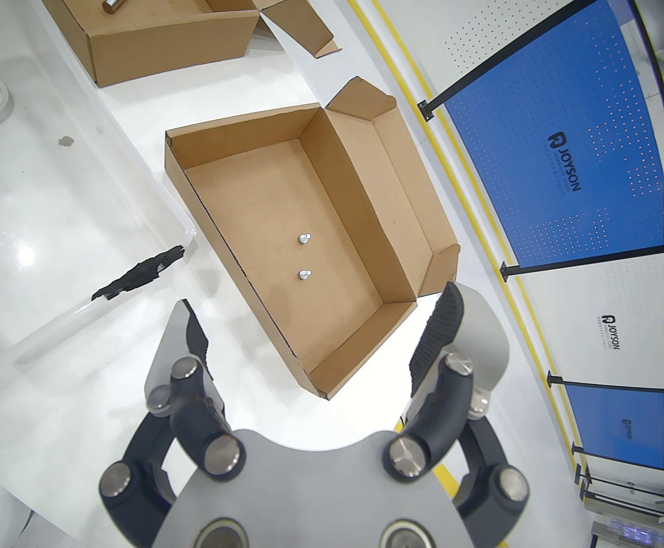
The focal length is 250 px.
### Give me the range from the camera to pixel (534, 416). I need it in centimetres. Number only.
215.7

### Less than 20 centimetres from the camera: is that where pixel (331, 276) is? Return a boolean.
False

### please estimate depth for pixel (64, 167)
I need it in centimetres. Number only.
23.7

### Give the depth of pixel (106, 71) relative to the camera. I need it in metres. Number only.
0.247

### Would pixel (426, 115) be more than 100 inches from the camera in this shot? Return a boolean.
False

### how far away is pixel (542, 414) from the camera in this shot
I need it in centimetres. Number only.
226.8

